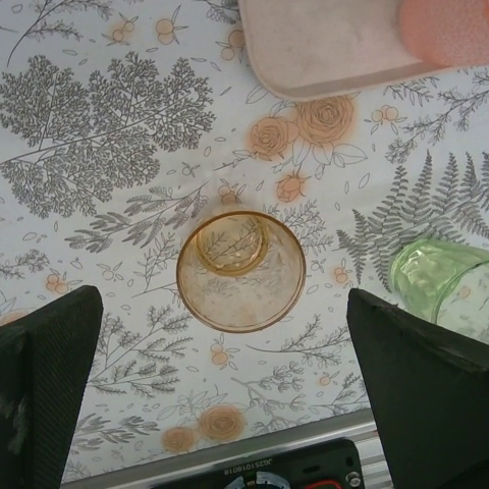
how far the dimpled pink tumbler from gripper fingers

0.190 m

Measured only along the gripper's pointing direction, how far away from the fingertips is the pale pink tray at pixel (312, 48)?

0.188 m

Based on this wrist cam shot, is the pale pink tray left of where the TCP is now?

no

